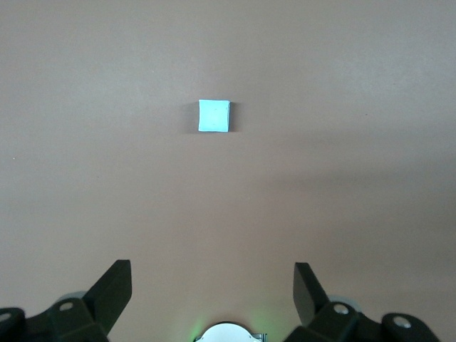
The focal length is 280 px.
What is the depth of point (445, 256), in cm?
65.8
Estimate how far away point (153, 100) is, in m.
0.597
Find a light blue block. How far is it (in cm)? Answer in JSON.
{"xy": [214, 110], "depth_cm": 54.2}
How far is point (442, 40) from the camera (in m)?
0.559
